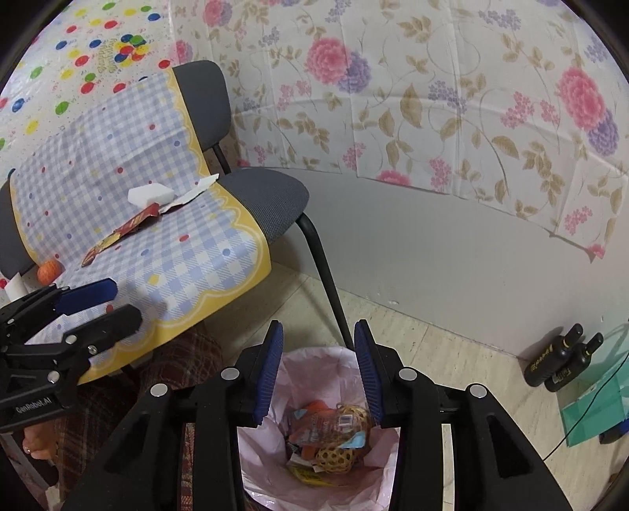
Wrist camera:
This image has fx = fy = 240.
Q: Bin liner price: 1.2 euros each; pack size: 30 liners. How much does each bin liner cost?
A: Each bin liner costs 1.2 euros.
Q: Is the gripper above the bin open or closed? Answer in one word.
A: Open
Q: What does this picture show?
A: A gripper is held over a lined bin of rubbish, beside a chair draped with a checked cloth, with floral fabric hanging on the wall and two dark bottles on the floor.
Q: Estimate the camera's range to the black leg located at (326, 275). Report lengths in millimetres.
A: Approximately 407 mm
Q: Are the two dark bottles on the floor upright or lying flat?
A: Standing upright
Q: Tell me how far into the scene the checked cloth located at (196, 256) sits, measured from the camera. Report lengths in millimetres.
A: Approximately 271 mm
